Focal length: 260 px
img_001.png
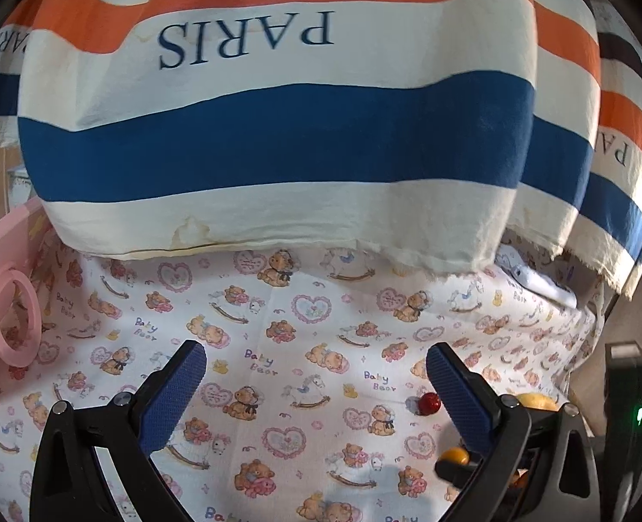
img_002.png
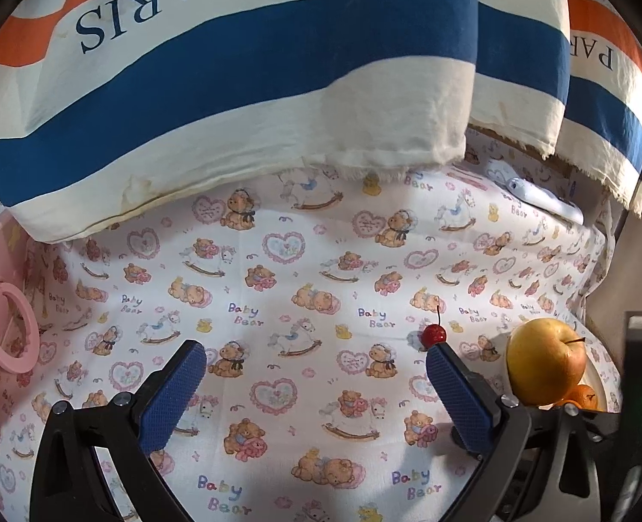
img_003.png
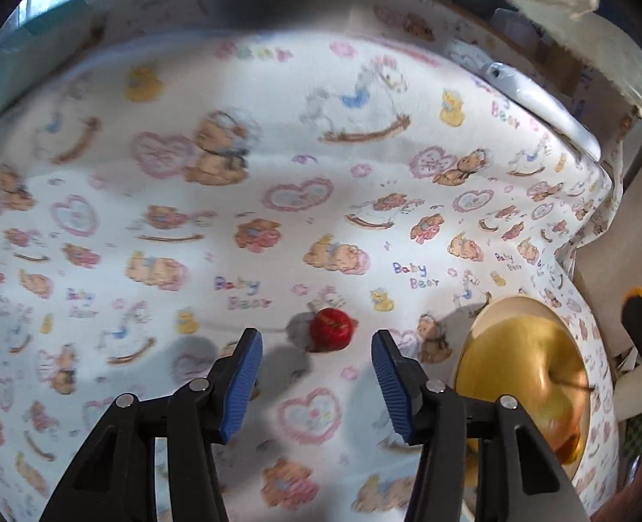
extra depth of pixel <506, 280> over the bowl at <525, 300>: 44 mm
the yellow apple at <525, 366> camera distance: 86 mm
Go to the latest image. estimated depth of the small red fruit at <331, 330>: 144 mm
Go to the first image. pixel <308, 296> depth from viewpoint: 238 mm
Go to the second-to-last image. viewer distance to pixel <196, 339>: 212 mm
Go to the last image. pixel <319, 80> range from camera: 83 mm
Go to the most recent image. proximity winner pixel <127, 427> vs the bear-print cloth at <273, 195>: pixel <127, 427>
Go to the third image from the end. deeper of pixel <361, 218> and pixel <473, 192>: pixel <361, 218>
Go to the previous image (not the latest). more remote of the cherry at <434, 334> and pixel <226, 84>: the cherry at <434, 334>
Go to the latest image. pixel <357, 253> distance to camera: 197 mm
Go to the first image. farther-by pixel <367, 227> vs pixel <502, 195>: 55 mm
